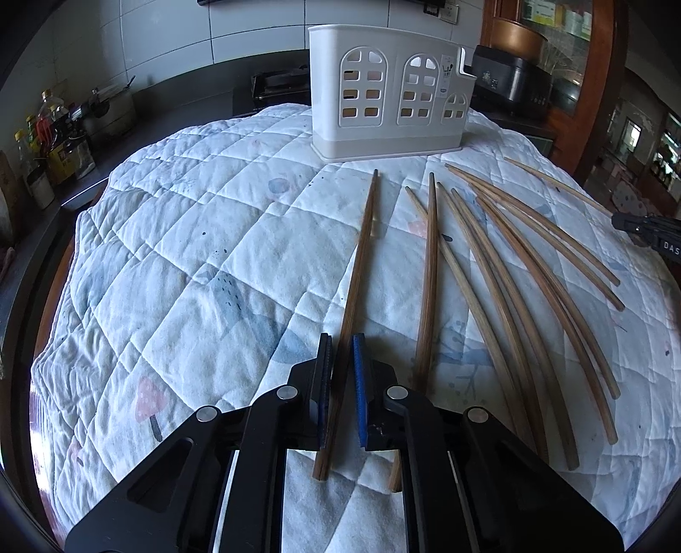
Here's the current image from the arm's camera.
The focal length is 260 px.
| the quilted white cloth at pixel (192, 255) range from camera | 16.7 cm. |
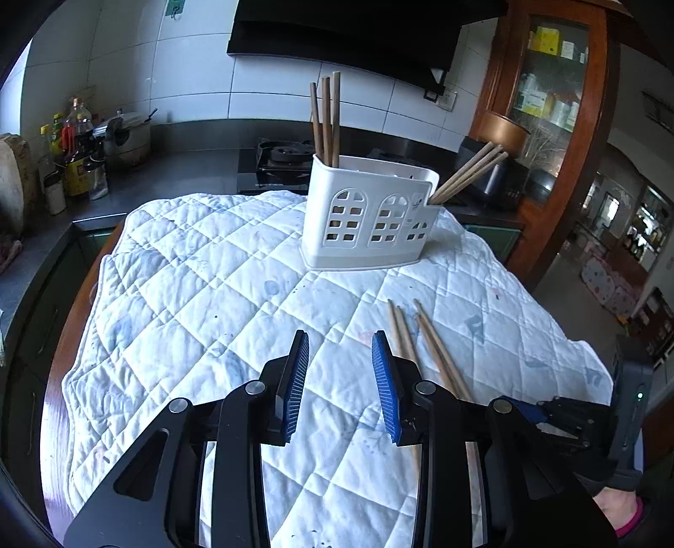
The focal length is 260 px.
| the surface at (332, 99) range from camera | 22.5 cm. |
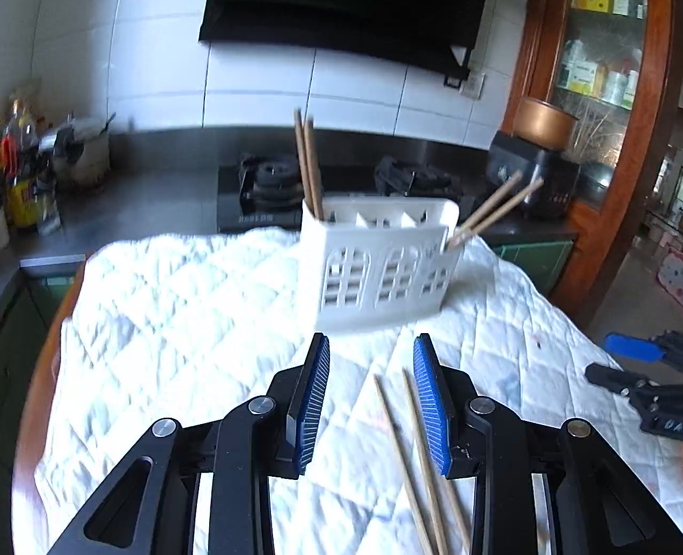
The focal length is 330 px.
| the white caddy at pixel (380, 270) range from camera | 34.4 cm. |
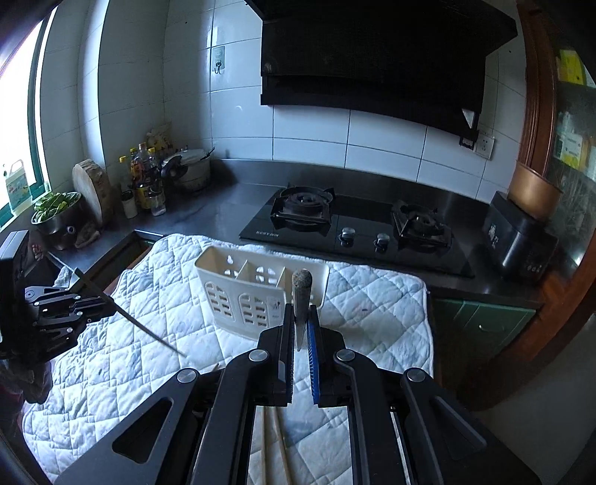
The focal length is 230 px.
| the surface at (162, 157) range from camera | 95.2 cm. |
